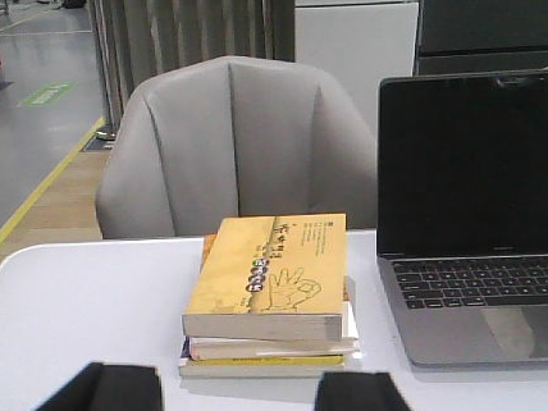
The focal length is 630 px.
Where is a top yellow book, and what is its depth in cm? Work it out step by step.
Position in the image: (272, 275)
Endpoints: (199, 276), (343, 276)
Apparent size = 343 - 199 = 144 px
Real size ≈ 14.5 cm
Depth = focal length · real size / apparent size = 630 · 14.5 / 144 = 63.4 cm
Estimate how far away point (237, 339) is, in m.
0.579
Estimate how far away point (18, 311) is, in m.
0.716
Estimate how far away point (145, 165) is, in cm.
104.0
